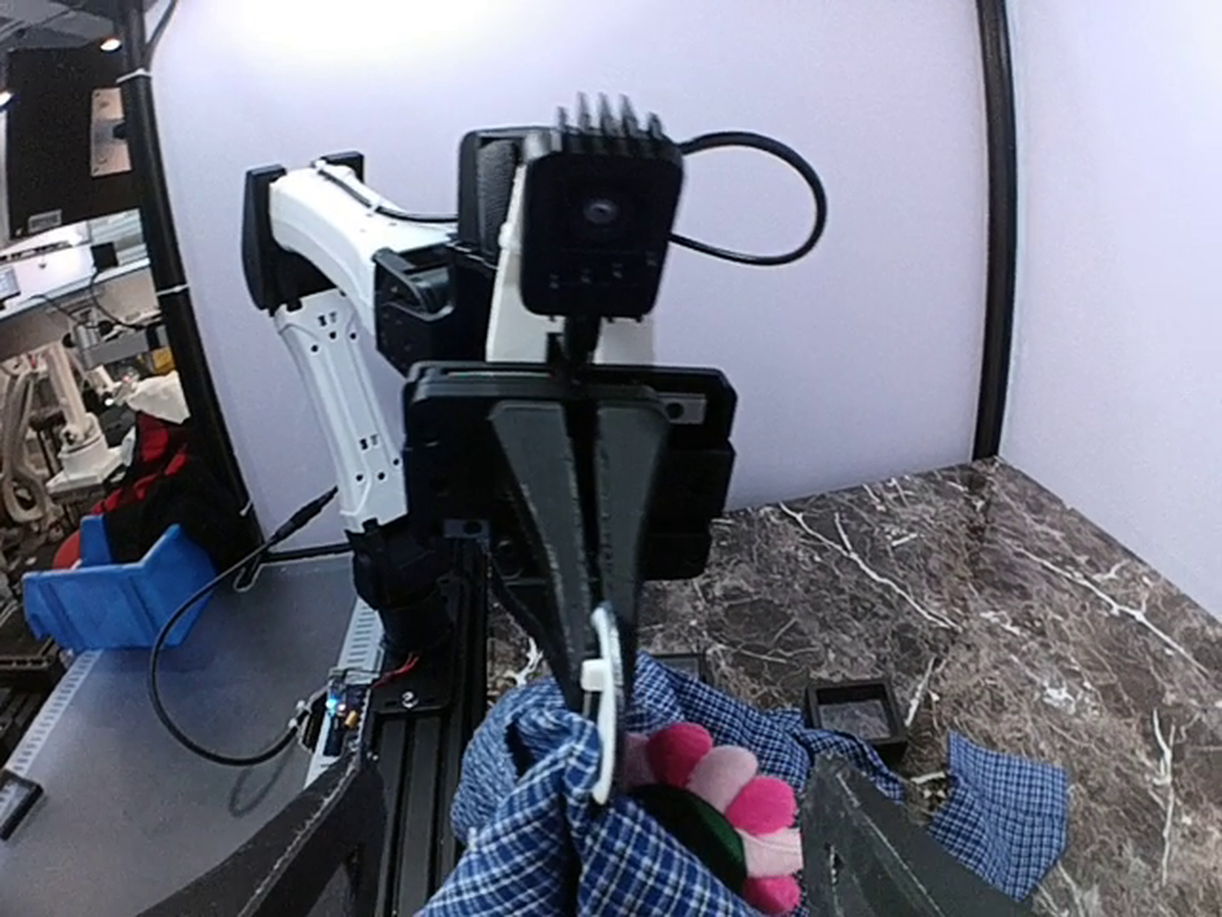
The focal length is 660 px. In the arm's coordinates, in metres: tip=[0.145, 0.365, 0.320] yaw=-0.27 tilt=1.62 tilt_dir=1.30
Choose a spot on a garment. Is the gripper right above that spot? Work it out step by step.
Garment: pixel (548, 851)
Where the gripper would land: below the image
Error right in the image ≈ -0.013 m
Error up in the image ≈ 0.016 m
Image right, in the arm's axes = (cos(yaw), sin(yaw)) = (cos(-0.27), sin(-0.27)) = (0.964, -0.267)
Image up, in the arm's axes = (-sin(yaw), cos(yaw)) = (0.267, 0.964)
Move = error right × image right + error up × image up = -0.013 × (0.964, -0.267) + 0.016 × (0.267, 0.964) = (-0.008, 0.019) m
Target = tip + move = (0.145, 0.365) + (-0.008, 0.019) = (0.137, 0.384) m
Distance to move = √((-0.008)² + 0.019²) = 0.021 m
Lined up (within 0.02 m)? 0.021 ≥ 0.02, so no
